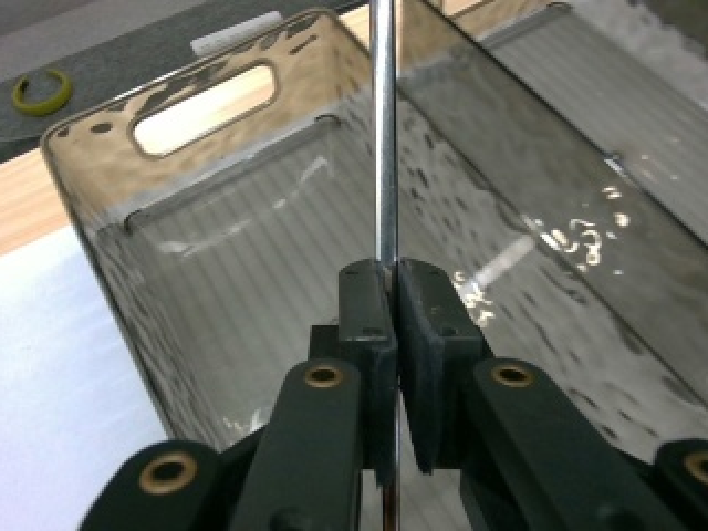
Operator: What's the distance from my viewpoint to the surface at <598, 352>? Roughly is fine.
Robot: That's 19 cm.
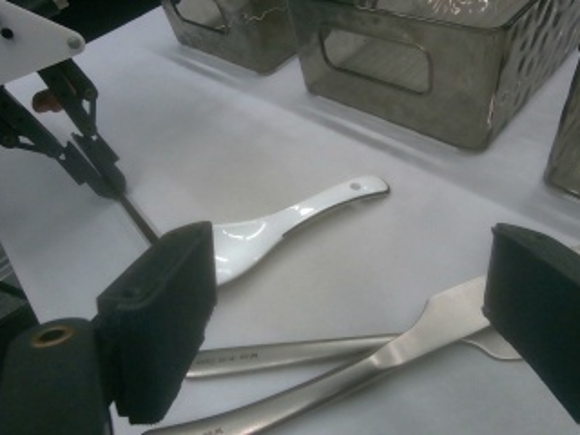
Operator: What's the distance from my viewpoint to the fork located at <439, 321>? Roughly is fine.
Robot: That's 16 cm.
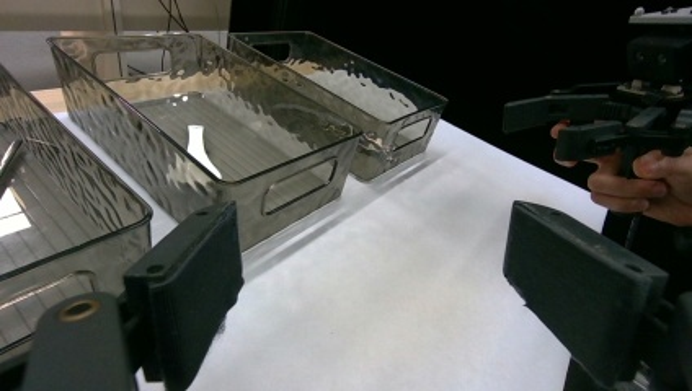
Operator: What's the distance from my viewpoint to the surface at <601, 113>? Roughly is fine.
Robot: That's 29 cm.
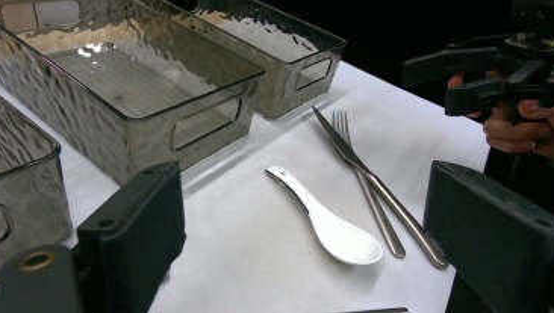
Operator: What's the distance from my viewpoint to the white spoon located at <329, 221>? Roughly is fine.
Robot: That's 28 cm.
